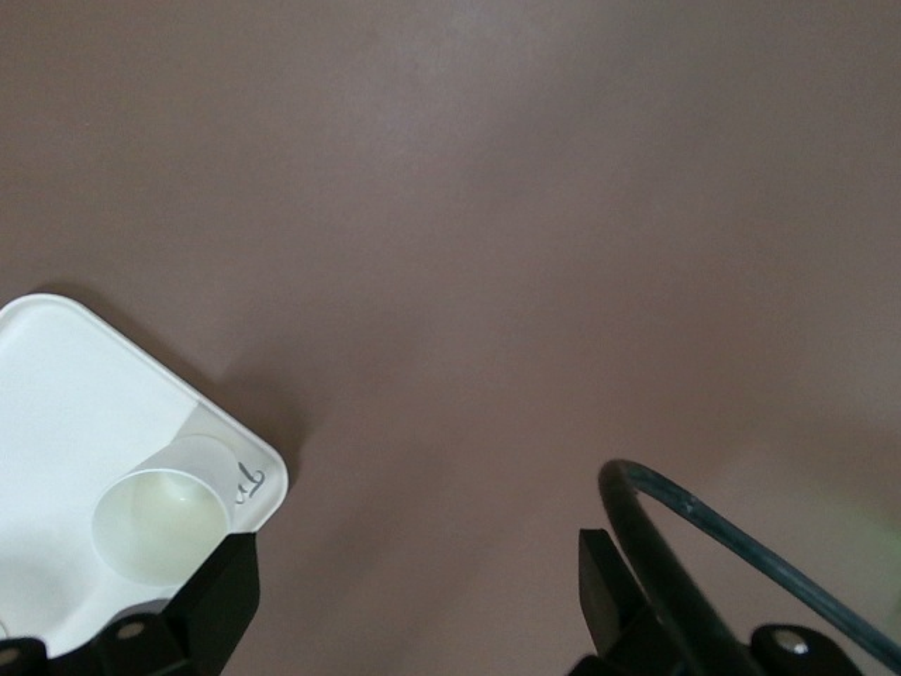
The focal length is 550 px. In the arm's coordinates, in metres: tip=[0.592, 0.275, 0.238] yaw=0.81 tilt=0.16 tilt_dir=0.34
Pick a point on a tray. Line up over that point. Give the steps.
Tray: pixel (89, 407)
Going straight down, the gripper lands at: (387, 359)
Offset right in the picture ≈ -0.204 m
Offset up in the picture ≈ -0.023 m
Picture right, in the arm's axes = (cos(yaw), sin(yaw)) = (cos(0.81), sin(0.81)) = (0.689, 0.724)
Picture up, in the arm's axes = (-sin(yaw), cos(yaw)) = (-0.724, 0.689)
Move = offset right · picture right + offset up · picture up = -0.204 · (0.689, 0.724) + (-0.023) · (-0.724, 0.689) = (-0.124, -0.164) m
New position = tip + move = (0.592, 0.275) + (-0.124, -0.164) = (0.468, 0.111) m
Distance to move = √((-0.124)² + (-0.164)²) = 0.206 m
Lined up to begin with (within 0.02 m)? 0.206 ≥ 0.02, so no
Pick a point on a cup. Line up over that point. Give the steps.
Cup: pixel (164, 514)
Going straight down, the gripper lands at: (387, 359)
Offset right in the picture ≈ -0.157 m
Offset up in the picture ≈ -0.095 m
Picture right, in the arm's axes = (cos(yaw), sin(yaw)) = (cos(0.81), sin(0.81)) = (0.689, 0.724)
Picture up, in the arm's axes = (-sin(yaw), cos(yaw)) = (-0.724, 0.689)
Move = offset right · picture right + offset up · picture up = -0.157 · (0.689, 0.724) + (-0.095) · (-0.724, 0.689) = (-0.039, -0.179) m
New position = tip + move = (0.592, 0.275) + (-0.039, -0.179) = (0.553, 0.096) m
Distance to move = √((-0.039)² + (-0.179)²) = 0.183 m
Lined up to begin with (within 0.02 m)? 0.183 ≥ 0.02, so no
